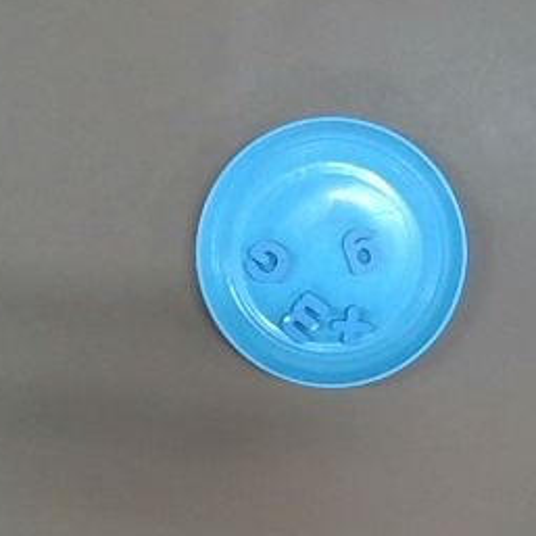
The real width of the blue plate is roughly 19.7 centimeters.
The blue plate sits 60.5 centimeters from the camera.
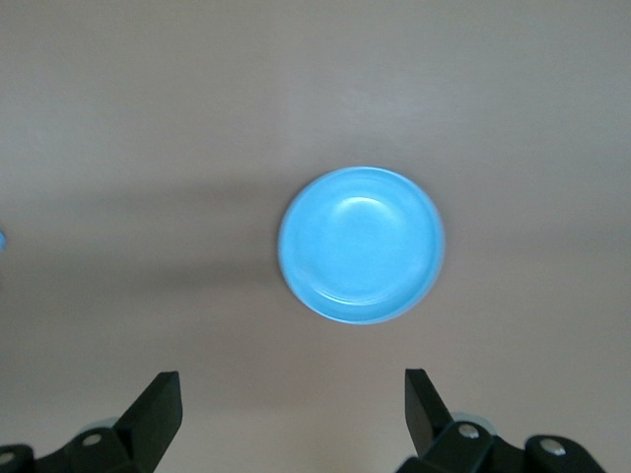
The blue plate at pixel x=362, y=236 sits 48.0 centimeters from the camera.
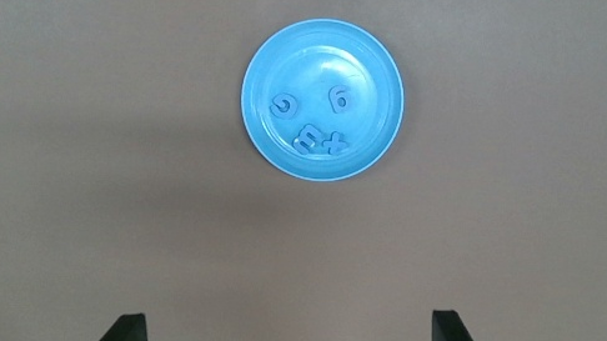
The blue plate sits 60.5 centimeters from the camera.
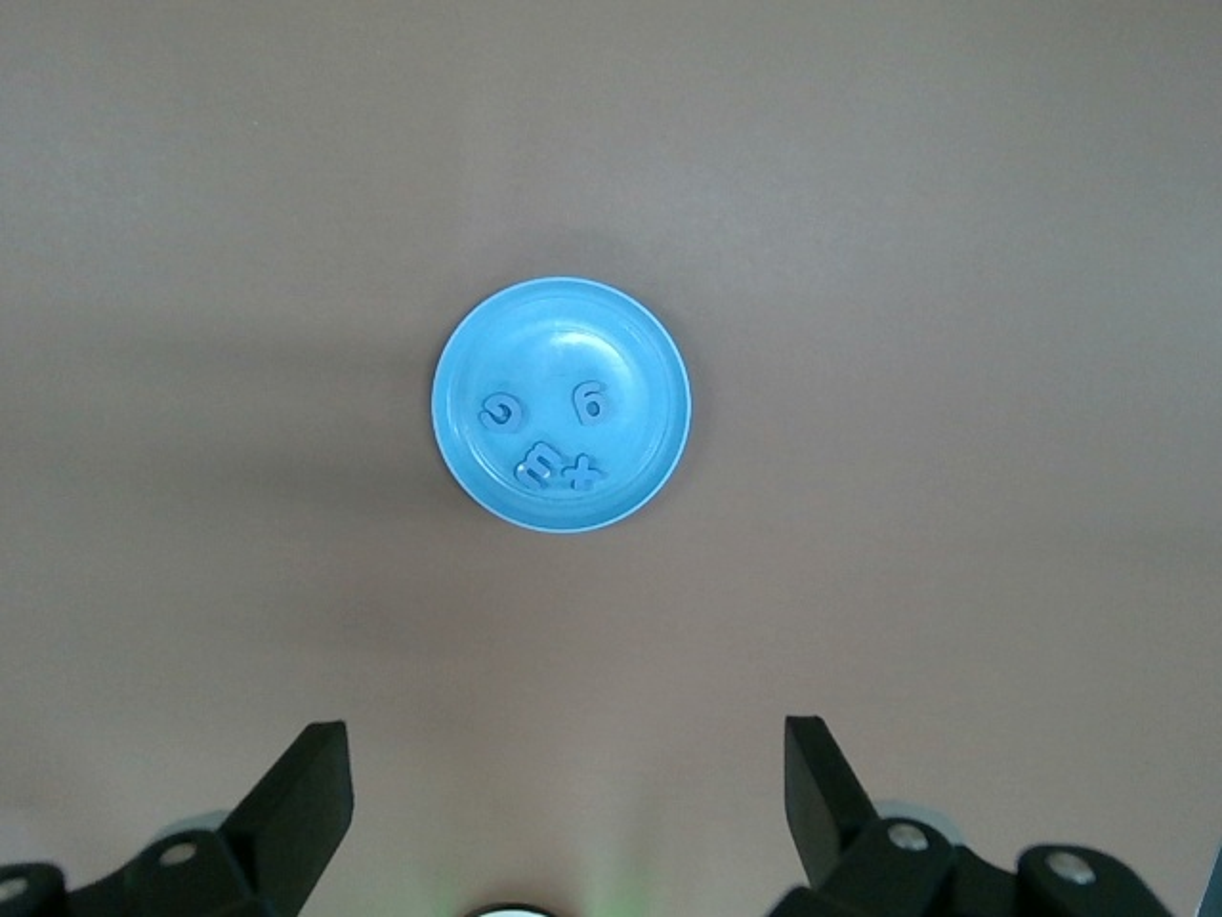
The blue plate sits 58.1 centimeters from the camera.
